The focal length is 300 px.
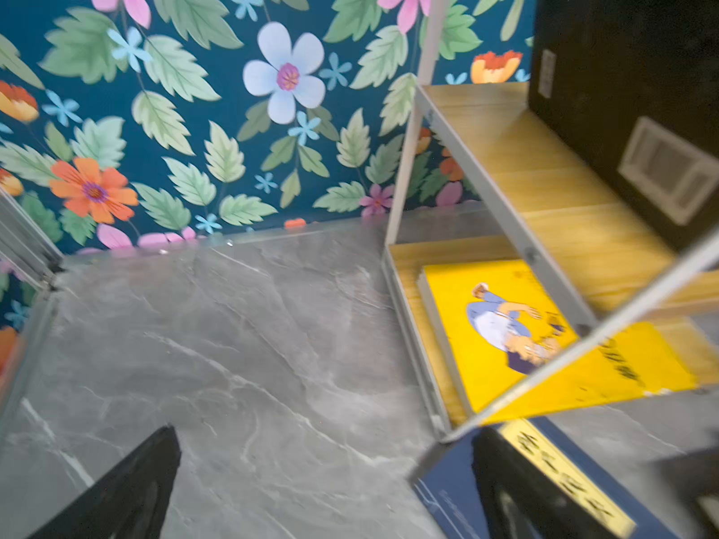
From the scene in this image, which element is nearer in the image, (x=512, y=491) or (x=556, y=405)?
(x=512, y=491)

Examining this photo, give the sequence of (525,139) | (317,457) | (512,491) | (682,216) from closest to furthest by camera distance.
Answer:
(512,491)
(682,216)
(525,139)
(317,457)

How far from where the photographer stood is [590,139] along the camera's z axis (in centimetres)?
17.5

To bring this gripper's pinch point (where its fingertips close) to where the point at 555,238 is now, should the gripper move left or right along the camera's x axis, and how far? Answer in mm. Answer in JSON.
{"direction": "right", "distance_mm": 98}

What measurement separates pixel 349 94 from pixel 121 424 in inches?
15.81

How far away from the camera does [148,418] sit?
0.864 feet

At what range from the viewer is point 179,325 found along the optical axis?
0.33 meters

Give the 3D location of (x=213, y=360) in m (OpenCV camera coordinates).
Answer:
(-0.155, 0.090, 0.304)

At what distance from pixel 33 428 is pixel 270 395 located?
21.6 centimetres

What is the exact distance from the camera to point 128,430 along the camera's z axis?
0.26 metres

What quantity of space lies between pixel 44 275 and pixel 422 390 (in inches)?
19.04

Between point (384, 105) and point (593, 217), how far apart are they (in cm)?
29.2

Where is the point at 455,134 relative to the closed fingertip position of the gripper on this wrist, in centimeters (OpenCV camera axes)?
(7.0, -13.2, 10.6)

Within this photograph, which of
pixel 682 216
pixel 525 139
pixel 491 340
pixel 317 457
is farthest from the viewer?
pixel 491 340

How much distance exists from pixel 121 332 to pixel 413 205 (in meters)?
0.43

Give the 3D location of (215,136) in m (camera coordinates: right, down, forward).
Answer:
(-0.172, -0.148, 0.343)

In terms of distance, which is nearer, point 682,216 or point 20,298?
point 682,216

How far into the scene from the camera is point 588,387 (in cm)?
28.5

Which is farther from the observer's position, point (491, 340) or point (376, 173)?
point (376, 173)

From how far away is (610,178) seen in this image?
170 mm

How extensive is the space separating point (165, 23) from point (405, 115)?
10.80 inches

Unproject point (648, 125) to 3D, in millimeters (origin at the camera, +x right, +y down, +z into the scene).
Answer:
(122, -57, 141)

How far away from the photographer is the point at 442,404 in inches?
10.70

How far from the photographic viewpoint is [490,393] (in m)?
0.27

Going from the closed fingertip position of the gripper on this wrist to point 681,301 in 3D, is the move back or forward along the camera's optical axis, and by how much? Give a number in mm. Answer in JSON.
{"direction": "forward", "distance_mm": 41}

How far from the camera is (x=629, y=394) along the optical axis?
28.7cm

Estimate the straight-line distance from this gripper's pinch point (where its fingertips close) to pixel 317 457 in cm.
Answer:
20.1
